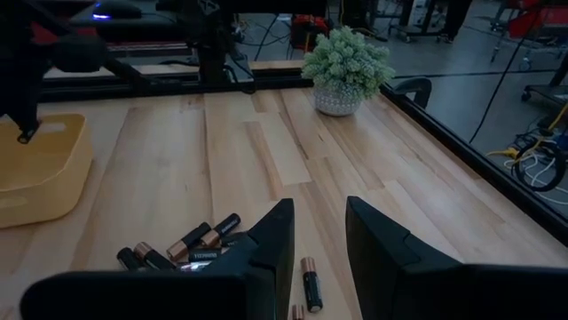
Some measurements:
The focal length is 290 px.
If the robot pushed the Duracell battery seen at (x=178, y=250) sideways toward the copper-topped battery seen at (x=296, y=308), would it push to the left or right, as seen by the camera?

right

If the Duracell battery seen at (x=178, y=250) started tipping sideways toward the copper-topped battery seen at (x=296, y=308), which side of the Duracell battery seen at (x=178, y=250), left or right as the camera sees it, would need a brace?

right

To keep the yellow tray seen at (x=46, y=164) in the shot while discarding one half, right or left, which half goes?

right

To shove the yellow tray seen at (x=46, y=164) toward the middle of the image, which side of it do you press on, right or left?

left

